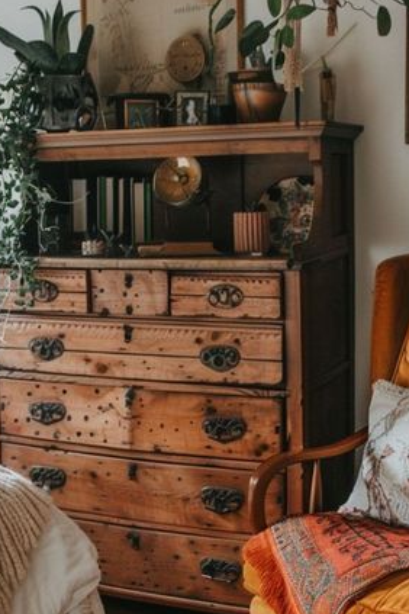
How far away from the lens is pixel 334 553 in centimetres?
263

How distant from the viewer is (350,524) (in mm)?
2816

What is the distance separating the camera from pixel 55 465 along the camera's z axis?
3505mm

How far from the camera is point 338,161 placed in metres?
3.41

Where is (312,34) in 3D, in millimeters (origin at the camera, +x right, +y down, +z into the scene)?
(335, -841, 3496)

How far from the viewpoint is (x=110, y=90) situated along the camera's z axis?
150 inches

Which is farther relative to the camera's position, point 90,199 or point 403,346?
point 90,199

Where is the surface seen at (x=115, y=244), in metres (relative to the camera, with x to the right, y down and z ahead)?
(-0.28, -0.20, 3.55)

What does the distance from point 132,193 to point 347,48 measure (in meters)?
0.82

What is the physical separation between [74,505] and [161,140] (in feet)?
3.80

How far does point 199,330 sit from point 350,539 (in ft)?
2.70

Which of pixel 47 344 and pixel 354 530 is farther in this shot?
pixel 47 344

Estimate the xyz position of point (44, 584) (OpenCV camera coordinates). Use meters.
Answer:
(-0.32, 0.55, 2.20)

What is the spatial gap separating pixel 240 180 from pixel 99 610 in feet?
5.55

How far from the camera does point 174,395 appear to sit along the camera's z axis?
3.29 meters

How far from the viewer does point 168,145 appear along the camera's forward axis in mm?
3355

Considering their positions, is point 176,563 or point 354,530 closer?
point 354,530

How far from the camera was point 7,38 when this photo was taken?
3.61 meters

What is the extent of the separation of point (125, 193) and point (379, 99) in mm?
883

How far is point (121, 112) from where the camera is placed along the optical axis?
3564mm

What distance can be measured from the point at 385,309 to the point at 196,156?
745mm
